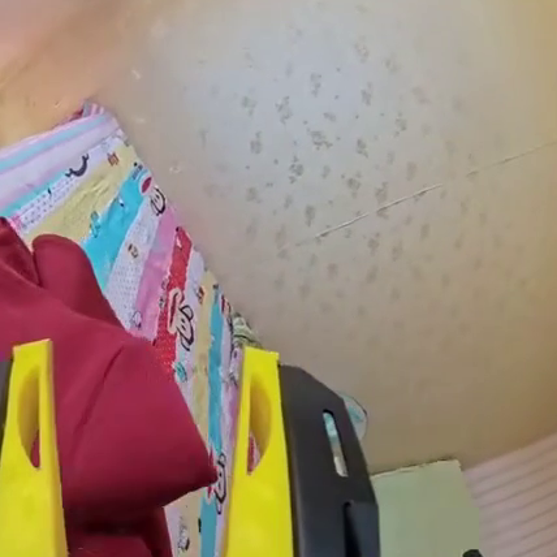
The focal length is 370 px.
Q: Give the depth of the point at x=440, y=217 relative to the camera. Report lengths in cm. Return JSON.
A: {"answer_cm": 170}
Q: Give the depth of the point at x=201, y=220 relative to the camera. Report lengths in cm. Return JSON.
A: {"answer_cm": 154}
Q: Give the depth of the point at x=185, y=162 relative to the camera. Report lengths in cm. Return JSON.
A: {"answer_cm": 140}
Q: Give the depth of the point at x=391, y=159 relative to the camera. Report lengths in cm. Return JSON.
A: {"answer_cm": 153}
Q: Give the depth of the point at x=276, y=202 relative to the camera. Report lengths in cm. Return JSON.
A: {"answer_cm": 156}
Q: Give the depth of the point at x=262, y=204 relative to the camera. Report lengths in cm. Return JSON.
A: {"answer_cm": 155}
